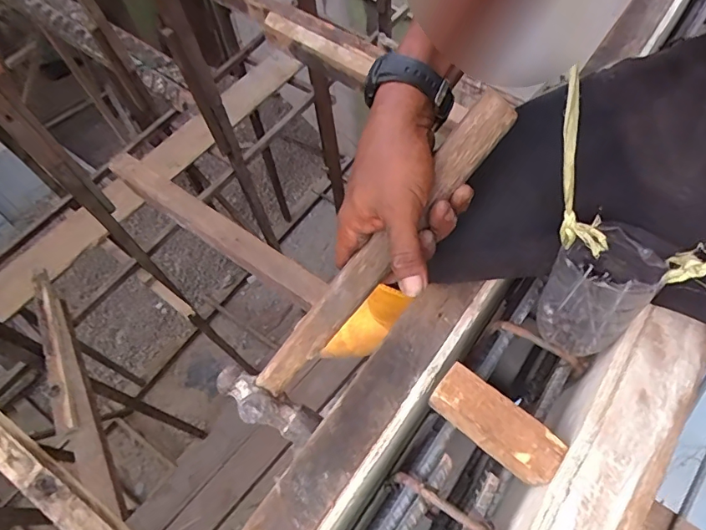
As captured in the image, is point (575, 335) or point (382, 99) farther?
point (575, 335)

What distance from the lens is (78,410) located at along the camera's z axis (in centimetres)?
185.3

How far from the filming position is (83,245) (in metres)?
2.383

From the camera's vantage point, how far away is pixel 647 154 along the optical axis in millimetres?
337

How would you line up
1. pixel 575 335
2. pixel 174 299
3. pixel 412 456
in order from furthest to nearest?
1. pixel 174 299
2. pixel 412 456
3. pixel 575 335

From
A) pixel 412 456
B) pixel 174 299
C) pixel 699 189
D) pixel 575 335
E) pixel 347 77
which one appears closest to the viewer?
pixel 699 189

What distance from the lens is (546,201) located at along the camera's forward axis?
364 mm

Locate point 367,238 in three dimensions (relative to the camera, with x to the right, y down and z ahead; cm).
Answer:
(1.1, -2.0, 36.3)

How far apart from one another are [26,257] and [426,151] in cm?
241.3

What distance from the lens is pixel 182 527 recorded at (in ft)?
5.051

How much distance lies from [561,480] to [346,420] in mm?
163

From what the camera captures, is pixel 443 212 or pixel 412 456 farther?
pixel 412 456

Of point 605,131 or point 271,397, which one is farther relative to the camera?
point 271,397

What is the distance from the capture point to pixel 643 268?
0.371 meters

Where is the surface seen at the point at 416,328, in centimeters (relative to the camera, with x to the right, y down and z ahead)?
(5.6, 5.6, 42.4)

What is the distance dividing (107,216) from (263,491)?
3.907ft

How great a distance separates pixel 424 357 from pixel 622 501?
0.563 feet

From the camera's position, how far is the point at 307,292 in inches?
35.23

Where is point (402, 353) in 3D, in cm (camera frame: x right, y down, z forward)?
(4.3, 7.5, 41.6)

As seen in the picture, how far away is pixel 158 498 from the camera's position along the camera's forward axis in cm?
159.8

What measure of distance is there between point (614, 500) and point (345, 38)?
1.047m

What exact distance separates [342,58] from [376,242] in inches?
33.92

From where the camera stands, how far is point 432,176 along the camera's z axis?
33.6cm
